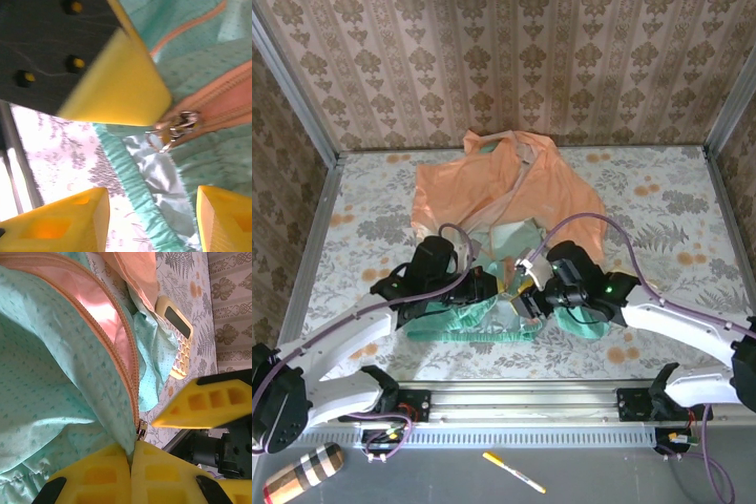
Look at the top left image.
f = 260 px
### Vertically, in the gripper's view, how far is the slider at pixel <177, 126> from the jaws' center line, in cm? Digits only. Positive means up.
1.8

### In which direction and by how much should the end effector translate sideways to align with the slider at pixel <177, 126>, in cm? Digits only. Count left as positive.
-1.0

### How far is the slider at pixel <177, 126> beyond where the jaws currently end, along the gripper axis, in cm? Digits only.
2.1

